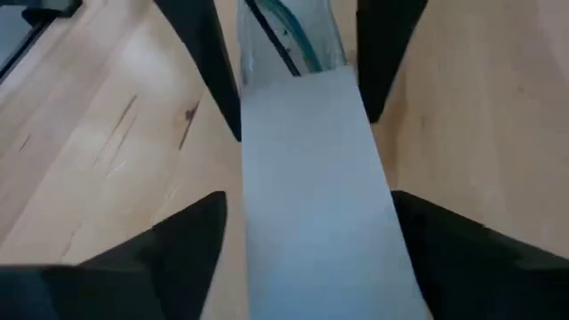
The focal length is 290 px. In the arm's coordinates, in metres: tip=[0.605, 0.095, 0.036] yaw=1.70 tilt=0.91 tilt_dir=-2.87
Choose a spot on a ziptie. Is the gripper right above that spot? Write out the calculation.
Ziptie: pixel (274, 40)
Spot straight below the gripper: (312, 210)
Gap right in the picture ≈ -0.010 m
Gap up in the picture ≈ 0.067 m
Picture right, in the arm's axes = (cos(yaw), sin(yaw)) = (cos(1.70), sin(1.70)) = (-0.129, 0.992)
Picture up, in the arm's axes = (-sin(yaw), cos(yaw)) = (-0.992, -0.129)
Move = gap right × picture right + gap up × picture up = -0.010 × (-0.129, 0.992) + 0.067 × (-0.992, -0.129) = (-0.065, -0.019) m
Target = tip + move = (0.605, 0.095) + (-0.065, -0.019) = (0.540, 0.076) m
Length of the move = √((-0.065)² + (-0.019)²) = 0.068 m
Lined up (within 0.02 m)? 0.068 ≥ 0.02, so no
